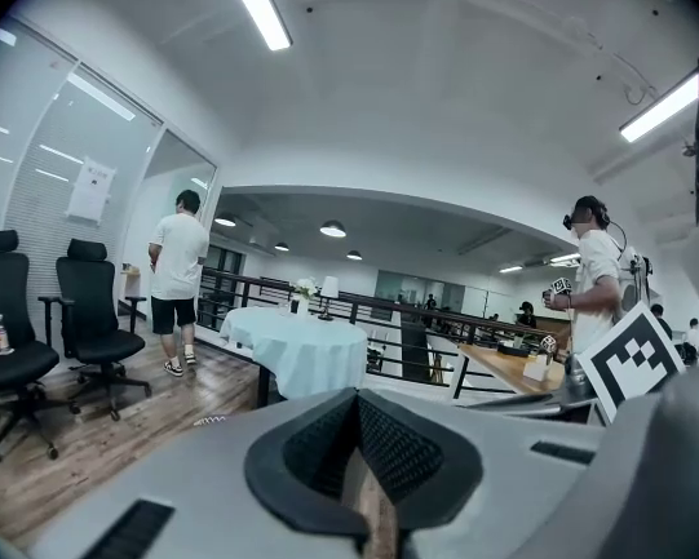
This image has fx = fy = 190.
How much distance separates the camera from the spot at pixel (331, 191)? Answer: approximately 2.17 meters
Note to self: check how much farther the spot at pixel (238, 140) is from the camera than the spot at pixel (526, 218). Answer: approximately 0.50 meters
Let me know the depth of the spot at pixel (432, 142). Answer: approximately 1.96 meters
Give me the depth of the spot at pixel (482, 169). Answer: approximately 1.86 meters
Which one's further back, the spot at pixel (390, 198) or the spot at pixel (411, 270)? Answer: the spot at pixel (411, 270)
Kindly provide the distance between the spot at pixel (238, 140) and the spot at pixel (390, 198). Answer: approximately 2.27 meters
